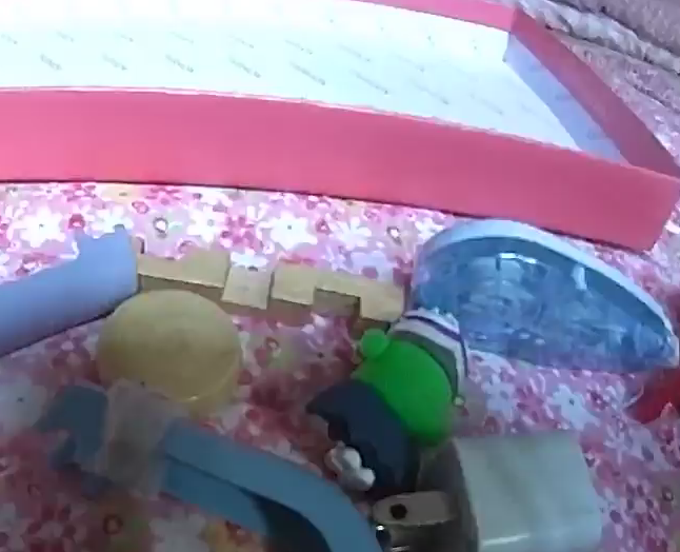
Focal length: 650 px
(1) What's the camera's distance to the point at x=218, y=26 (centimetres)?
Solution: 29.5 cm.
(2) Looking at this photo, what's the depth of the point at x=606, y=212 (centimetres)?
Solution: 20.9 cm.
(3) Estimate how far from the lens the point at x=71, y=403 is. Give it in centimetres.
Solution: 10.8 cm.
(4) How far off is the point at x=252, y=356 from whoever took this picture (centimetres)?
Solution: 14.7 cm.
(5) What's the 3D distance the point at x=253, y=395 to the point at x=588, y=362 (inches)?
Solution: 3.7 in.
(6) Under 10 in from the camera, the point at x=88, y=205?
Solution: Yep.
